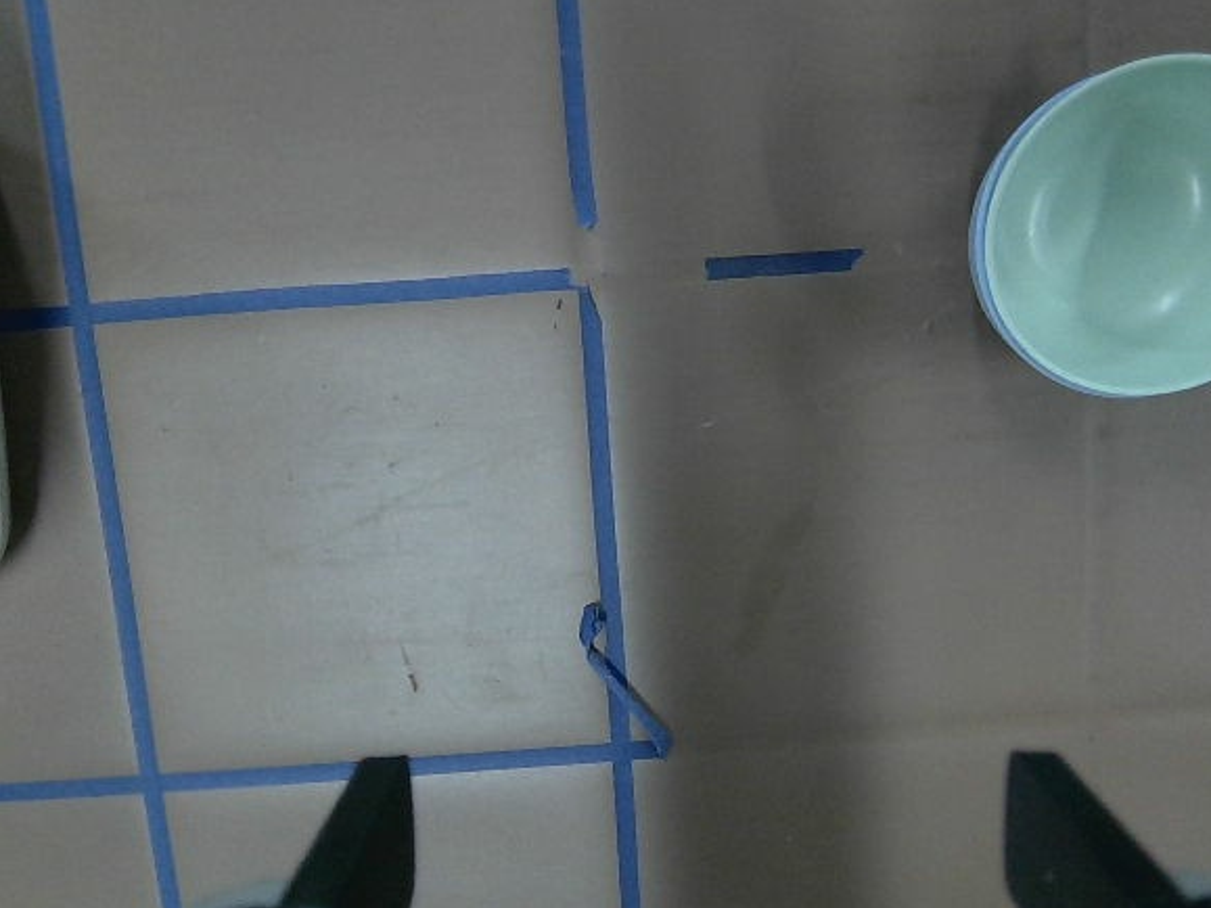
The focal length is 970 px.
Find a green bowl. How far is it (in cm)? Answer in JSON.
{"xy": [1138, 250], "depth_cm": 44.1}
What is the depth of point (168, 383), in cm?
46.2
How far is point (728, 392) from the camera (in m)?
0.465
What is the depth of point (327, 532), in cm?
47.4
